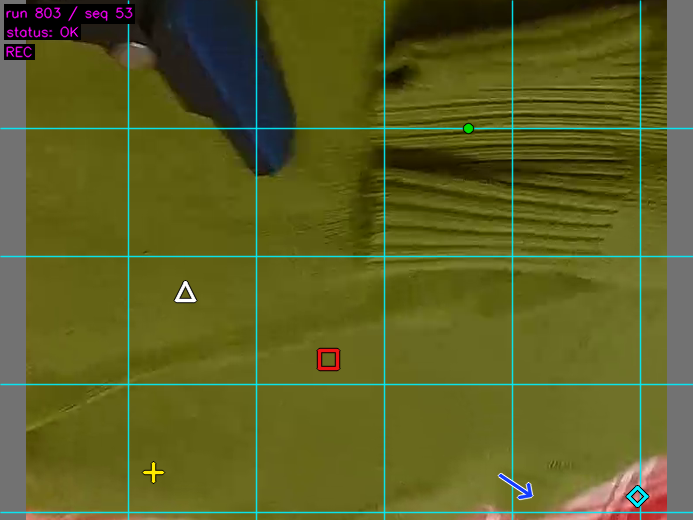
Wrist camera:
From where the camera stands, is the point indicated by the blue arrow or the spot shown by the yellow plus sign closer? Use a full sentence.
Of the point indicated by the blue arrow and the spot shown by the yellow plus sign, nearest the camera position is the spot shown by the yellow plus sign.
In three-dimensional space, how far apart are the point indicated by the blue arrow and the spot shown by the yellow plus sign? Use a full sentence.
The distance from the point indicated by the blue arrow to the spot shown by the yellow plus sign is 0.157 meters.
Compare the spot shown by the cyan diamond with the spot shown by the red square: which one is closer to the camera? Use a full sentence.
Of the spot shown by the cyan diamond and the spot shown by the red square, the lower depth value goes to the spot shown by the red square.
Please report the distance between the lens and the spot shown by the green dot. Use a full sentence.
In camera coordinates, the spot shown by the green dot has a depth of 0.117 meters.
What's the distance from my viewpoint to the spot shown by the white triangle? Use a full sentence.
From where the picture was taken, the spot shown by the white triangle is about 0.129 meters away.
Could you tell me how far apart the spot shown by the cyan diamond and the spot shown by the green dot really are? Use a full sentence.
The 3D distance between the spot shown by the cyan diamond and the spot shown by the green dot comes to 0.239 meters.
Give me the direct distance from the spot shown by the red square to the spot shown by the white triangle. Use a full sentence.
distance from the spot shown by the red square to the spot shown by the white triangle is roughly 0.047 meters
